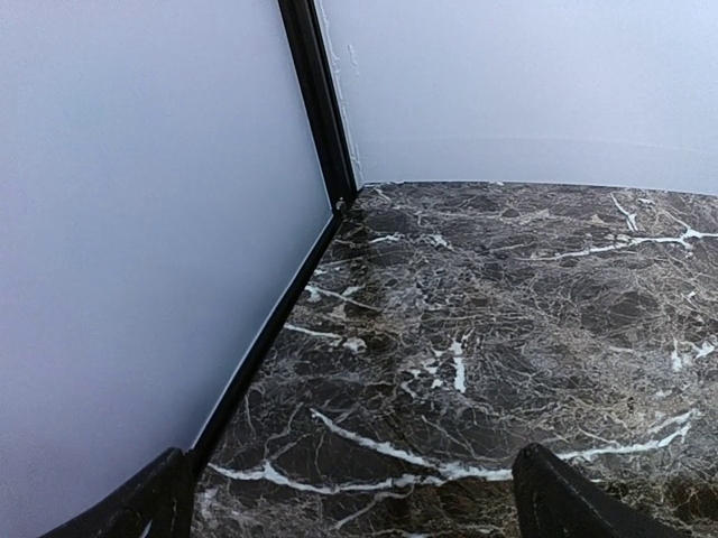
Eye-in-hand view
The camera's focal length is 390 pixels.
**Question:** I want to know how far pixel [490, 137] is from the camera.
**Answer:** Somewhere near 0.394 meters.

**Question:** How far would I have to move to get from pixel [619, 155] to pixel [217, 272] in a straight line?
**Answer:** Just about 0.432 meters.

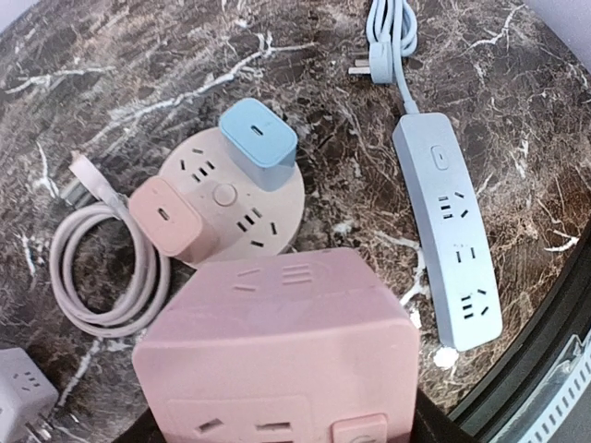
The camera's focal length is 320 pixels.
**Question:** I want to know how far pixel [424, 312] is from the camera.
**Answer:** Somewhere near 0.211 meters.

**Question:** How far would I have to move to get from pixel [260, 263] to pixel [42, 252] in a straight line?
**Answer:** Just about 0.234 meters.

